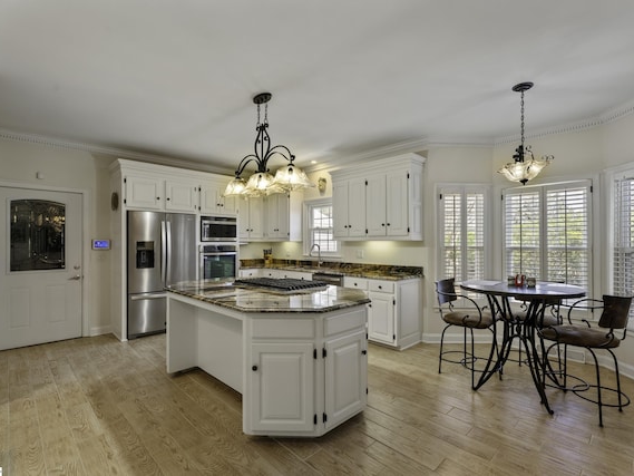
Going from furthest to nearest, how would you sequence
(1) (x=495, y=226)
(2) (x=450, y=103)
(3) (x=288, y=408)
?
(1) (x=495, y=226), (2) (x=450, y=103), (3) (x=288, y=408)

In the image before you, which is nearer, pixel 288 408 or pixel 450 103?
pixel 288 408

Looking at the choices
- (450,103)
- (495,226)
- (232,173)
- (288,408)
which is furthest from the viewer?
(232,173)

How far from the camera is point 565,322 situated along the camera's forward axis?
3687 mm

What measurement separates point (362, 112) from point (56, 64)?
2567mm

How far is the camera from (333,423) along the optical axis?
2.32 metres

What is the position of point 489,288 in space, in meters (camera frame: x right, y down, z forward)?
(1.49, 0.43, 2.90)

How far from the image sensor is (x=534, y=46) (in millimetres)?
2292

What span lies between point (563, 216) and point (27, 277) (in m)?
6.39

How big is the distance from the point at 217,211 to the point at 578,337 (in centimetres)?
479

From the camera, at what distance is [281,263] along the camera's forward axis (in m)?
6.47

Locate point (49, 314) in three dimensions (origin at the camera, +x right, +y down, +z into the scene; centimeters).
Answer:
(-338, 98, 453)

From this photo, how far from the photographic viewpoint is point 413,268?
451cm

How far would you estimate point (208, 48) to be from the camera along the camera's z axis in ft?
7.89

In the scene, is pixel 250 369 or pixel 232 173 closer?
pixel 250 369

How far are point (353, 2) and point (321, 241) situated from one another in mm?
4072

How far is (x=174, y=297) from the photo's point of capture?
3336 millimetres

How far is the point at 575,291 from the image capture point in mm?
2655

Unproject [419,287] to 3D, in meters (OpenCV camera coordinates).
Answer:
(1.33, 0.63, 4.40)

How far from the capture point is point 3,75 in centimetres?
285

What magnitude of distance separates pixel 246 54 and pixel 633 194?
147 inches

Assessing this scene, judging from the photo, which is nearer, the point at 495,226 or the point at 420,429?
the point at 420,429

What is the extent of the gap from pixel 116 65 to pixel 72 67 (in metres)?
0.35
